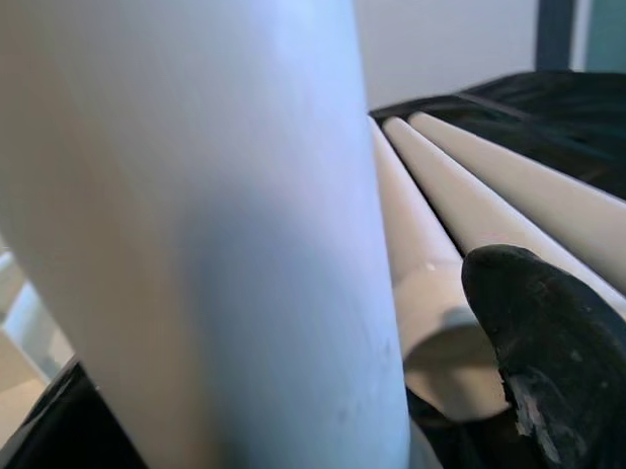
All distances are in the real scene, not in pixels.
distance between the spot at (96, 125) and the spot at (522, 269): 7 cm.
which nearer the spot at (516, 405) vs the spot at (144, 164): The spot at (144, 164).
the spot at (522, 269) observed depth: 7 cm.
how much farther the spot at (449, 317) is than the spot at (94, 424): 5 cm.
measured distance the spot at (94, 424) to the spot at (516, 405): 7 cm.
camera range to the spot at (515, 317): 8 cm.
